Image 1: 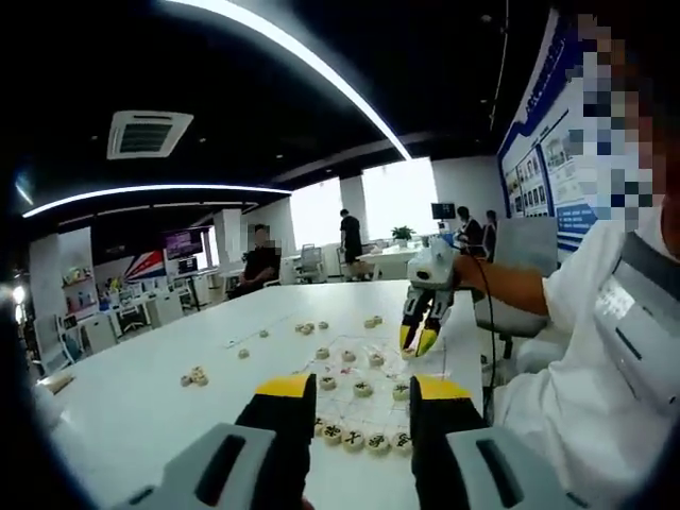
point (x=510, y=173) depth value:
2.98 meters
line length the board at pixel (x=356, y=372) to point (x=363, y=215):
4.91 meters
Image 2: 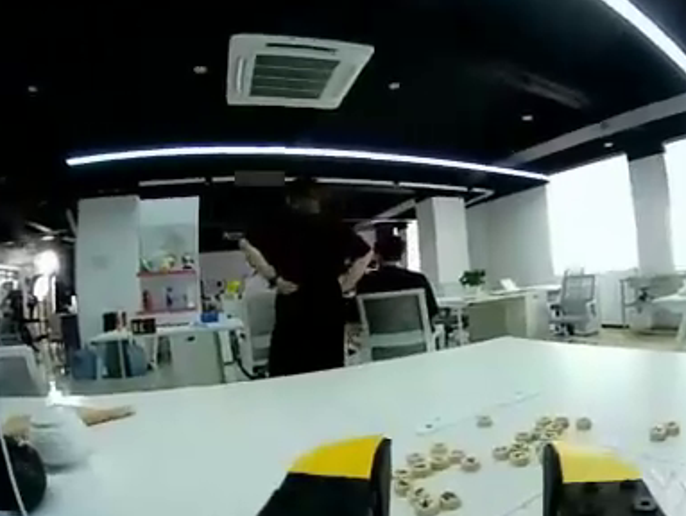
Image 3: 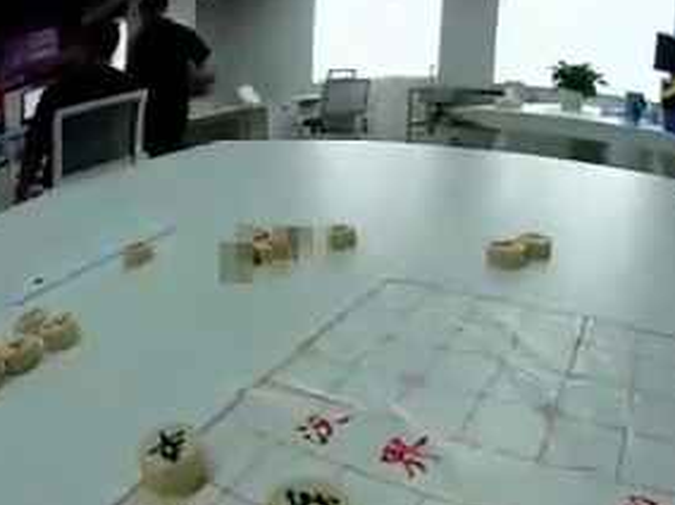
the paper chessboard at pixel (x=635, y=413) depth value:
0.17 meters
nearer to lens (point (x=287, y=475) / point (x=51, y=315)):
point (x=287, y=475)
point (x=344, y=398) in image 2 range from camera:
0.84 meters
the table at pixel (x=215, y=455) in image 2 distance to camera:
0.56 meters
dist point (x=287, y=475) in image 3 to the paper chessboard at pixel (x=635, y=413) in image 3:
0.14 meters
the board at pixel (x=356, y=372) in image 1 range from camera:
0.36 meters
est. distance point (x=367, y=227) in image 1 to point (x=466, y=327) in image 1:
4.74 meters
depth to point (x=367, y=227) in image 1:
5.04 meters
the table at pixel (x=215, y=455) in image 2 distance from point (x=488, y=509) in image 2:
0.44 meters
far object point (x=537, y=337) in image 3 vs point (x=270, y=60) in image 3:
point (x=270, y=60) in image 3
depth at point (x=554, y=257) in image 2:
5.39 meters
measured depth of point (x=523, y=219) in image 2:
5.94 meters
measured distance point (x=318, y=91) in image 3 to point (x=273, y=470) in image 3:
5.71 meters
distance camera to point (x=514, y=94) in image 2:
3.14 meters
